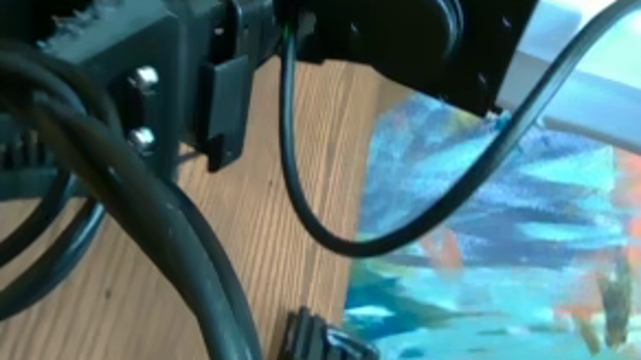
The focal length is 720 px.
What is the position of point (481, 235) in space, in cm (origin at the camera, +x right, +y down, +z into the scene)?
(25.1, 8.8, 114.3)

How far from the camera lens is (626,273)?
116.0 centimetres

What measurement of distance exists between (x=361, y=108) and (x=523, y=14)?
568 mm

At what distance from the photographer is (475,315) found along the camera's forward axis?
128.6 cm

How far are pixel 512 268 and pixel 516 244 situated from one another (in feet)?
0.195

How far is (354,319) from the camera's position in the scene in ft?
4.382

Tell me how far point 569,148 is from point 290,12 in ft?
2.626

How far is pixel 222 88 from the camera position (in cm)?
22.1

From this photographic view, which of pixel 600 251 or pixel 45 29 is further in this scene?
pixel 600 251

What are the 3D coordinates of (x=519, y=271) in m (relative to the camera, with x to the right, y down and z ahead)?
(0.322, 0.149, 1.191)

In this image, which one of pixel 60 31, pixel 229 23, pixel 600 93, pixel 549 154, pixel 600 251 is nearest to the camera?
pixel 60 31

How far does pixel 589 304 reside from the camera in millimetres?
1228

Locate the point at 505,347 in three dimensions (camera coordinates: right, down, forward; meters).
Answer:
(0.341, 0.312, 1.348)

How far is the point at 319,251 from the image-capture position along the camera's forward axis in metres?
0.654

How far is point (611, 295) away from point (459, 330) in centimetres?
26.7

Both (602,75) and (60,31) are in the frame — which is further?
(602,75)

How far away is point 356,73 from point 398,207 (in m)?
0.341

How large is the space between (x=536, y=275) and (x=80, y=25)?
1.106 meters

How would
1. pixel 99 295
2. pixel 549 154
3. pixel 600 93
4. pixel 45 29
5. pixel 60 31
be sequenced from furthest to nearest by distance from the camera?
1. pixel 549 154
2. pixel 99 295
3. pixel 600 93
4. pixel 45 29
5. pixel 60 31

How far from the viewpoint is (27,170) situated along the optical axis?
0.613 feet

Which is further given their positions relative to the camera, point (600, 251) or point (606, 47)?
point (600, 251)

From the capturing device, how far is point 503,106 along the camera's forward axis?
0.269 meters

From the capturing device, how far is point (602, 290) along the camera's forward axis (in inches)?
47.22
